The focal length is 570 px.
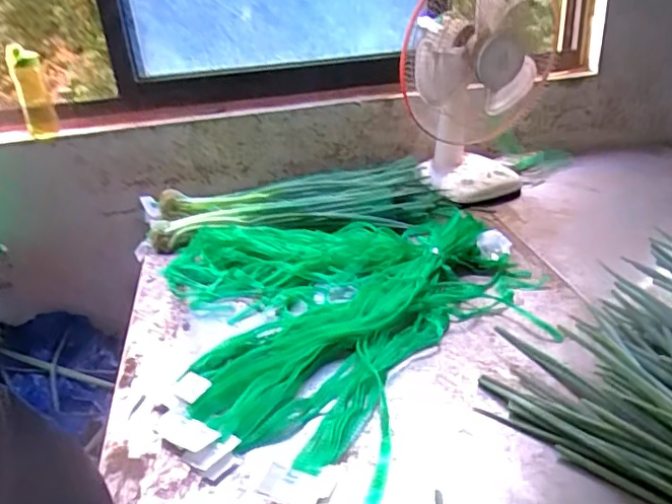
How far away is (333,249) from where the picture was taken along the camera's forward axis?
1.152m

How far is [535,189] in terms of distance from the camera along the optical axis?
1426 mm

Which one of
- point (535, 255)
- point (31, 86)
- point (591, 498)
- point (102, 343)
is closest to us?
point (591, 498)

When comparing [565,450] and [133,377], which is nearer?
[565,450]

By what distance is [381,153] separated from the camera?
156.6cm

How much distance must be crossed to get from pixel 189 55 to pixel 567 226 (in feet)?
3.290

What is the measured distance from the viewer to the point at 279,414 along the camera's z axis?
0.799 meters

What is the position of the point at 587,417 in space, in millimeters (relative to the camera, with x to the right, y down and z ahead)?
(321, 211, 730)

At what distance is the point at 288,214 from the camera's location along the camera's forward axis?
126.9cm

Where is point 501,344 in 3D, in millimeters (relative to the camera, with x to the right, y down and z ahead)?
(264, 147, 911)

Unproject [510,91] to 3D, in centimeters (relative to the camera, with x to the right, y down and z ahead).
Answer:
(39.5, -36.3, 128.8)

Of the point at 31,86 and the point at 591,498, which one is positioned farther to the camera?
the point at 31,86

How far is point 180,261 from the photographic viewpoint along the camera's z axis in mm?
1207

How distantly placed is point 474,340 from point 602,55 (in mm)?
950

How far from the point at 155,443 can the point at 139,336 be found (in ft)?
0.896

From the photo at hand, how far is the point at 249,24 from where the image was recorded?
1516 mm

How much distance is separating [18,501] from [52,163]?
140.1 centimetres

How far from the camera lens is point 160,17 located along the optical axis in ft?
4.697

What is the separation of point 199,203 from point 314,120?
1.194 ft

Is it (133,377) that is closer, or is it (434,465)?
(434,465)

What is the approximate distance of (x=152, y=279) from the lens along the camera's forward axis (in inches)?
46.02

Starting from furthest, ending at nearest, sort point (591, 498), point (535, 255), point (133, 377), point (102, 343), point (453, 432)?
point (102, 343) > point (535, 255) > point (133, 377) > point (453, 432) > point (591, 498)

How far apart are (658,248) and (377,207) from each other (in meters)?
0.581
